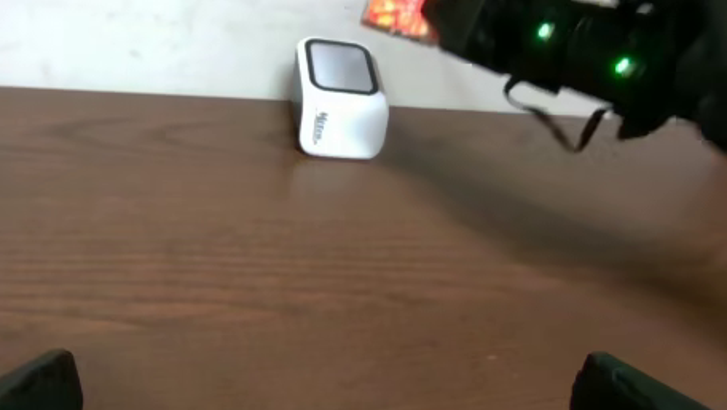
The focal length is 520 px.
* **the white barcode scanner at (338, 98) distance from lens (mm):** 497
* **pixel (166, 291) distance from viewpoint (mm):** 327
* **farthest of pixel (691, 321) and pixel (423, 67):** pixel (423, 67)
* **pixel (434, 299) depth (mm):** 383
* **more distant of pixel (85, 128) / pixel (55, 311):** pixel (85, 128)
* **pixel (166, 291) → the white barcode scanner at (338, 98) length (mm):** 255
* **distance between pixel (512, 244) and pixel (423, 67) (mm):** 287
